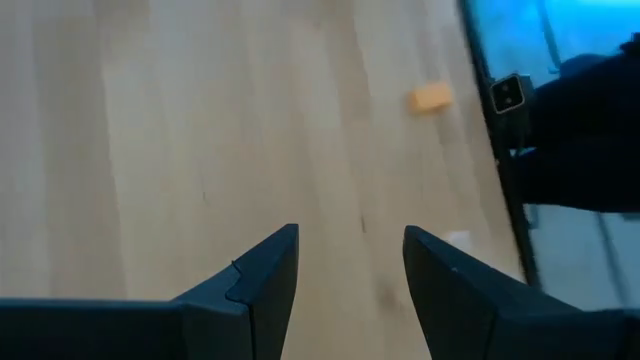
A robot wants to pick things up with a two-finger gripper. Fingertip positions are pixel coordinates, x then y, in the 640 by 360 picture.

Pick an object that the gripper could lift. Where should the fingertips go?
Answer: [[421, 81], [436, 118]]

